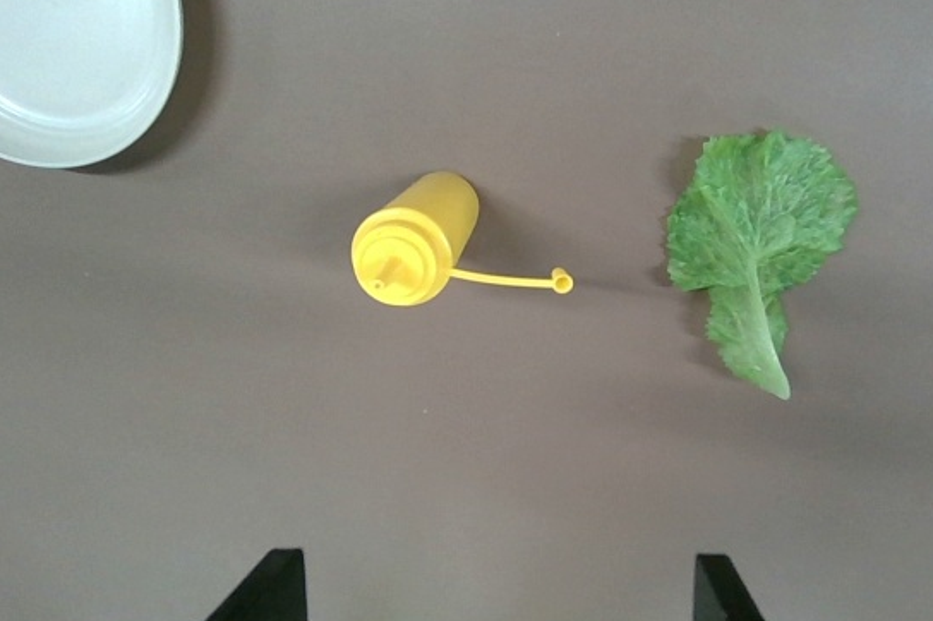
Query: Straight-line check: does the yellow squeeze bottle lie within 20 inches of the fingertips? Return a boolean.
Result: True
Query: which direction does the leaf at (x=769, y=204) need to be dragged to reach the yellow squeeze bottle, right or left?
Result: Left.
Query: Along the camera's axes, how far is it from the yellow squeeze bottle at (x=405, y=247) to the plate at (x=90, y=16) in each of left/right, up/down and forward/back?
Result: Left: 9 inches, then up: 6 inches, then forward: 4 inches.
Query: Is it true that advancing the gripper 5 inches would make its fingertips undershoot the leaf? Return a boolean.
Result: True
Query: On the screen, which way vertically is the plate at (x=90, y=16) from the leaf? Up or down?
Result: Up.
